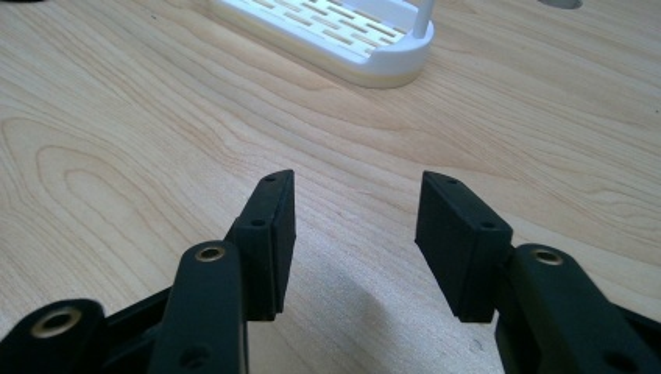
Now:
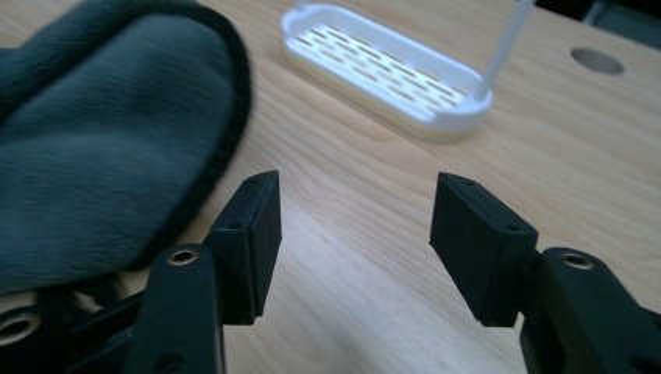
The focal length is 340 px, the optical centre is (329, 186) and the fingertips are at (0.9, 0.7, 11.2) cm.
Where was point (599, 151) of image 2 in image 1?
[551, 87]
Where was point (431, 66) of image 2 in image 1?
[372, 7]
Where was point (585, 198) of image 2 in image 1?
[535, 135]
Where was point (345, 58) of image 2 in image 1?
[277, 4]
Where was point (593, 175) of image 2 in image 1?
[544, 111]
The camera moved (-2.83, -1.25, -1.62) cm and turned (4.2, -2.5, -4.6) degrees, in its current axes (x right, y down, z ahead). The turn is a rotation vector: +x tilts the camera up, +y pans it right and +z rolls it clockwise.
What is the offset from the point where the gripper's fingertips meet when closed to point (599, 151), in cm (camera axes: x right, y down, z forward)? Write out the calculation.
Same point in image 1: (551, 87)
Lens distortion: small
Corrected for the turn = (551, 87) rotated by (-4.2, 2.5, 4.6) degrees = (575, 130)
Parallax in x = 575 - 599 = -24 px
Pixels from centre = 575 - 329 = 246 px
Depth = (focal length * move right - pixels from centre * move ahead) / parallax = (340 * (-2.83) - 246 * (-1.62)) / (-24) = (-962.2 - (-398.52)) / (-24) = -563.68 / (-24) = 23.5 cm
Right of the camera = (x - centre x) * depth / focal length = (599 - 329) * 23.5 / 340 = 18.7 cm
Down from the camera = (y - centre y) * depth / focal length = (151 - 186) * 23.5 / 340 = -2.4 cm
From the fingertips = (right, down, depth) - fingertips = (18.7, -2.4, 23.5) - (0.9, 0.7, 11.2) = (17.8, -3.1, 12.3) cm
Would closing now pinch that exact spot? no
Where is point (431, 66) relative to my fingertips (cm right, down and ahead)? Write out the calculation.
Same point in image 1: (372, 7)
Lens distortion: small
Corrected for the turn = (372, 7) rotated by (-4.2, 2.5, 4.6) degrees = (398, 41)
Parallax in x = 398 - 431 = -33 px
Pixels from centre = 398 - 329 = 69 px
Depth = (focal length * move right - pixels from centre * move ahead) / parallax = (340 * (-2.83) - 69 * (-1.62)) / (-33) = (-962.2 - (-111.78)) / (-33) = -850.42 / (-33) = 25.8 cm
Right of the camera = (x - centre x) * depth / focal length = (431 - 329) * 25.8 / 340 = 7.7 cm
Down from the camera = (y - centre y) * depth / focal length = (66 - 186) * 25.8 / 340 = -9.1 cm
From the fingertips = (right, down, depth) - fingertips = (7.7, -9.1, 25.8) - (0.9, 0.7, 11.2) = (6.8, -9.8, 14.6) cm
Would closing now pinch that exact spot? no
